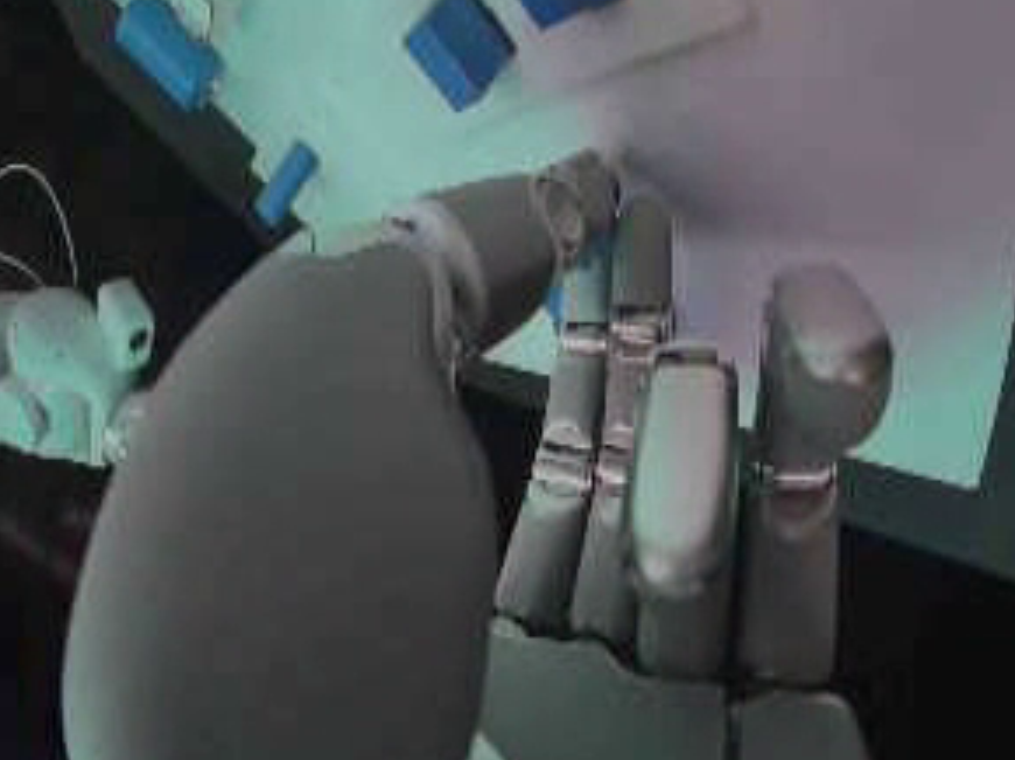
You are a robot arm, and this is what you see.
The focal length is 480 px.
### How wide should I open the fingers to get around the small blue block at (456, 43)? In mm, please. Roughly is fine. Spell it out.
Twenty millimetres

